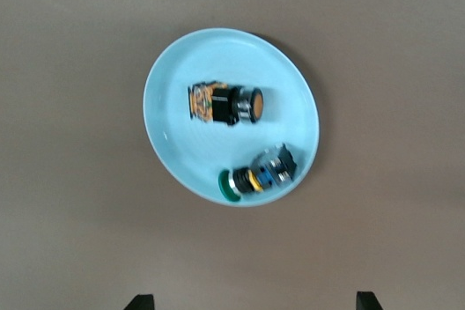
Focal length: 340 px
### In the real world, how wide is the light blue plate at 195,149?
18.6 centimeters

